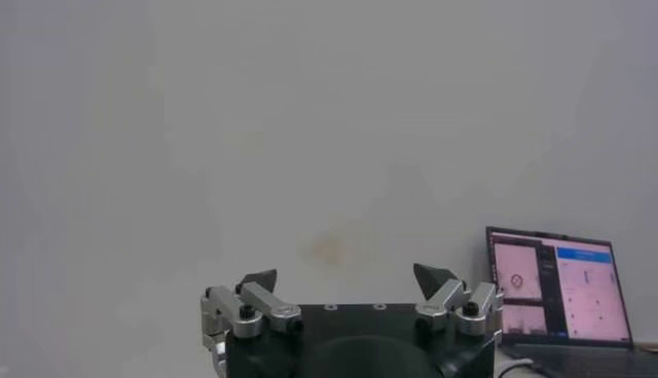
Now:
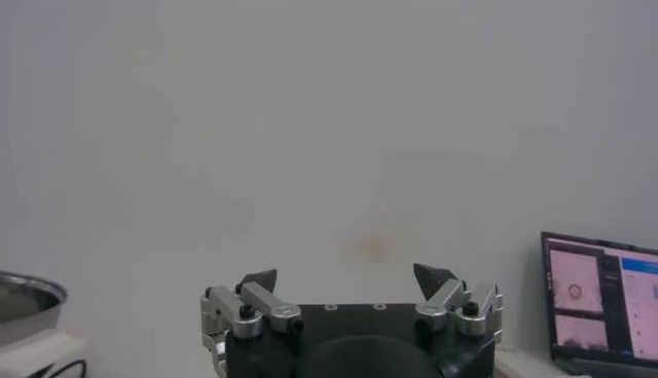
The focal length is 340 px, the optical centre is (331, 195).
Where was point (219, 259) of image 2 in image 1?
[168, 269]
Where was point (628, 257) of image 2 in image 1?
[562, 246]
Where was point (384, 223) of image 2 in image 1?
[336, 225]
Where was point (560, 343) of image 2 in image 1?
[505, 330]
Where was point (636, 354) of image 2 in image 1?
[571, 335]
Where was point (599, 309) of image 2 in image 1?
[538, 296]
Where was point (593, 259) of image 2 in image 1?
[533, 250]
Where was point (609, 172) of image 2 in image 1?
[543, 168]
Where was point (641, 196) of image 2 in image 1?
[571, 190]
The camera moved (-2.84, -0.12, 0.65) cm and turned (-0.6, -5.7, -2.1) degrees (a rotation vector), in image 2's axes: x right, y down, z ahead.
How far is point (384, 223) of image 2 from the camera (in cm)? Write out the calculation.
Same point in image 1: (336, 225)
Lens distortion: small
Without the rotation = (336, 225) rotated by (0.6, 5.7, 2.1) degrees = (369, 222)
Disparity in x = 369 - 384 = -15 px
Pixels from centre = 369 - 331 = 38 px
Depth = (focal length · move right - pixels from centre · move ahead) / disparity = (340 · (-2.84) - 38 · 0.65) / (-15) = (-965.6 - 24.7) / (-15) = -990.3 / (-15) = 66.0 cm
